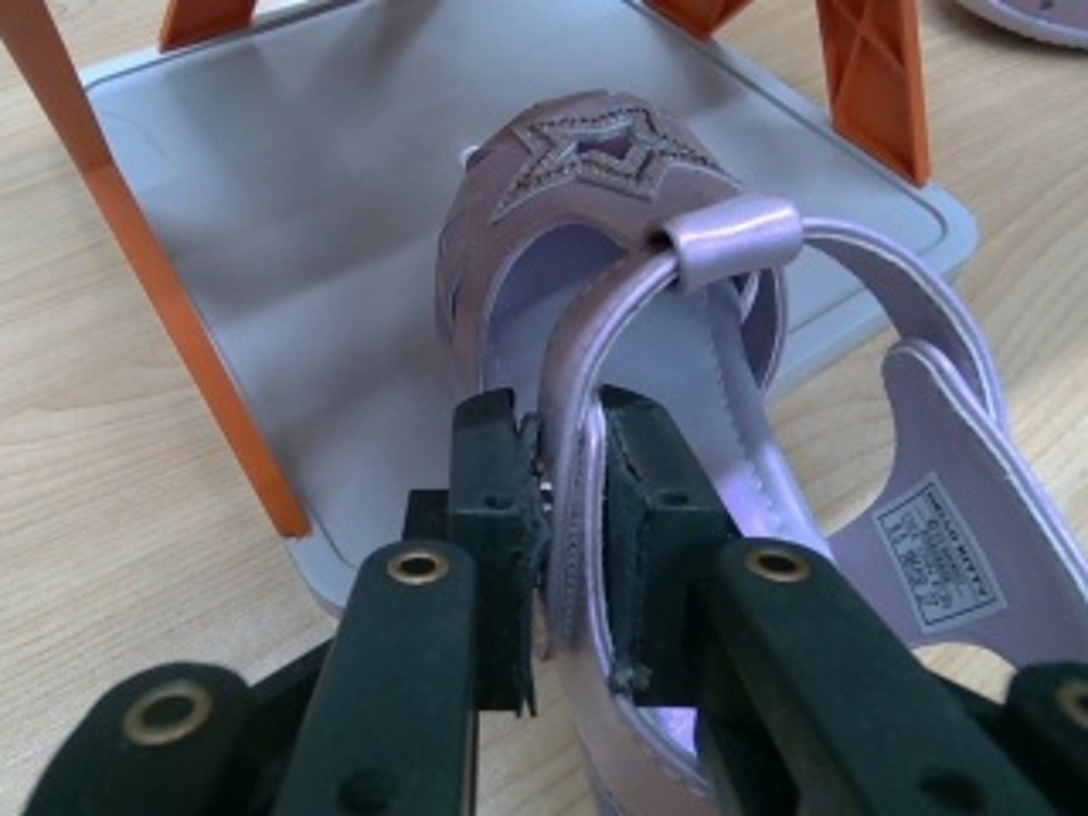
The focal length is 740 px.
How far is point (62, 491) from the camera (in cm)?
20.0
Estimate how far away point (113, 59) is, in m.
0.315
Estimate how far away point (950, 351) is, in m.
0.107
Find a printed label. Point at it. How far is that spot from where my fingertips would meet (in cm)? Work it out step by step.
Where the fingertips would meet: at (539, 457), depth ≈ 11.4 cm
Printed label: at (933, 549), depth ≈ 12.0 cm
Ahead = object depth − fingertip depth = 12.0 − 11.4 = 0.6 cm
Right of the fingertips ≈ 6.5 cm
Down from the fingertips ≈ 1.6 cm
Total distance = √(ahead² + right² + down²) = √(0.6² + 6.5² + 1.6²) = 6.7 cm
